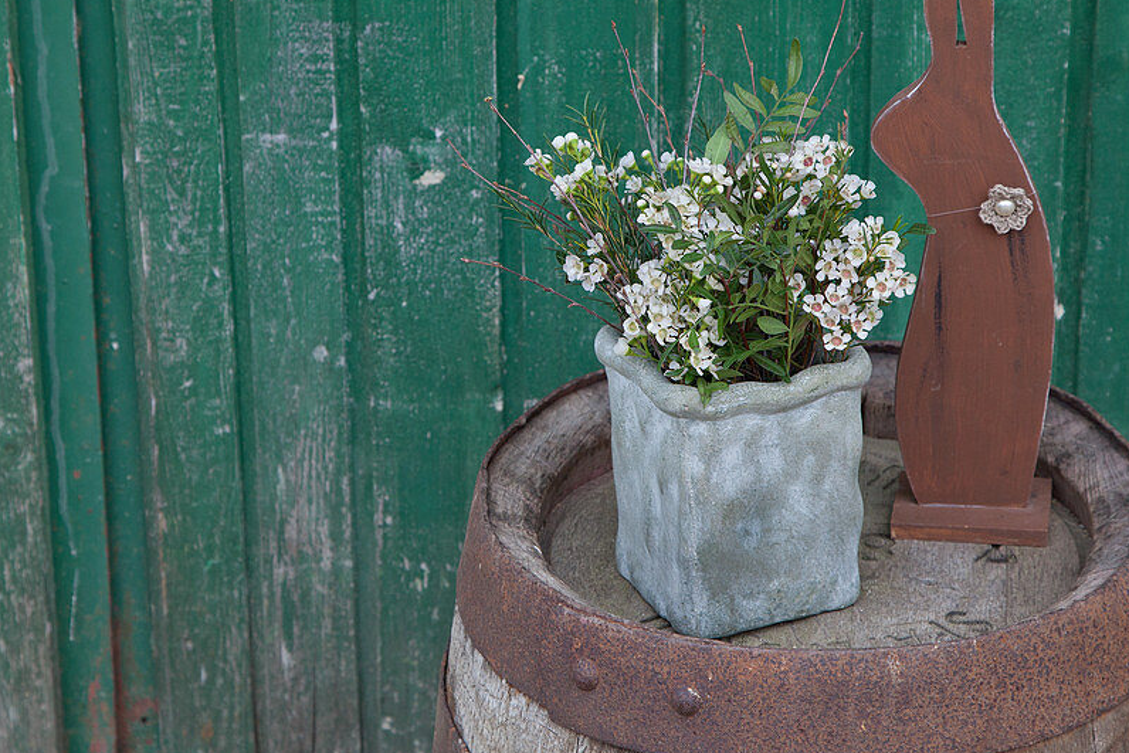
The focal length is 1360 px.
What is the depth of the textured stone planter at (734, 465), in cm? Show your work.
Edges: (604, 328), (848, 605)
Physical size ≈ 32.3 cm
Apparent size = sqrt((848 - 604)^2 + (605 - 328)^2) = 369 px
Distance = focal length * physical size / apparent size = 1360 * 32.3 / 369 = 119.0 cm
